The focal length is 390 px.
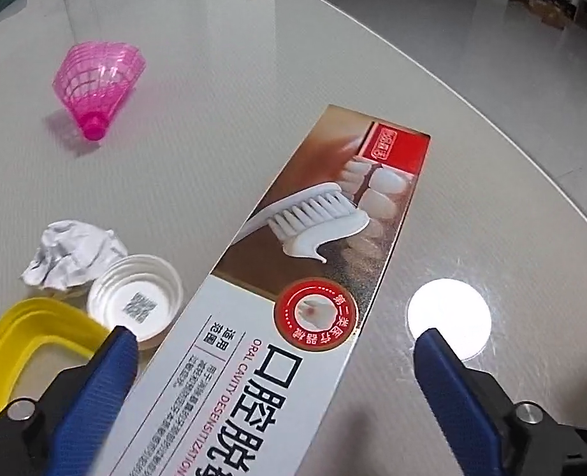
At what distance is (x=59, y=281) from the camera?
140 mm

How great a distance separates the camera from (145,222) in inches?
7.30

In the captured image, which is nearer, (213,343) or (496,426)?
(496,426)

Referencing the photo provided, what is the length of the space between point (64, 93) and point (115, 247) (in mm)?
137

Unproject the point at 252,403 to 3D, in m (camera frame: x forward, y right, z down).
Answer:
(0.100, -0.011, 0.045)

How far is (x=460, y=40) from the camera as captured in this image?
6.477 feet

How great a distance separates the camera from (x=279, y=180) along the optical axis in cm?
15.0

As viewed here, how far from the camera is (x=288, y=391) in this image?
4.04 inches

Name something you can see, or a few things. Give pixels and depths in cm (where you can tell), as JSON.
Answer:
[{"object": "yellow lid ring", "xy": [28, 353]}, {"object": "glossy table", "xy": [214, 55], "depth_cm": 28.9}, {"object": "pink shuttlecock", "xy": [99, 83], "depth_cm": 21.7}, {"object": "white cap", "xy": [133, 299], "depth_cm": 15.4}, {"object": "crumpled tissue", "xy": [74, 254], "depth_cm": 14.6}, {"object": "red-and-white toothpaste box", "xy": [264, 360], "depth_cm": 10.8}]

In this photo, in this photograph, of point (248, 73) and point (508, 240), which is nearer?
point (508, 240)

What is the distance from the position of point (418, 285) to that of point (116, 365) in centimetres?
12.7

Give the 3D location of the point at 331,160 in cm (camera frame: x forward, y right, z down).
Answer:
(15.7, 1.6, -3.1)

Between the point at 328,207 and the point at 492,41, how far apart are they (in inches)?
101.16

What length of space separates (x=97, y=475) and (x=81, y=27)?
455 millimetres

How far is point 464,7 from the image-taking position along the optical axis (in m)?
2.38

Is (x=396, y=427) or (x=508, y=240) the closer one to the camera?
(x=396, y=427)

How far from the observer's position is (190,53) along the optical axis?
29.2 cm

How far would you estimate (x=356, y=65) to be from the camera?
0.28m
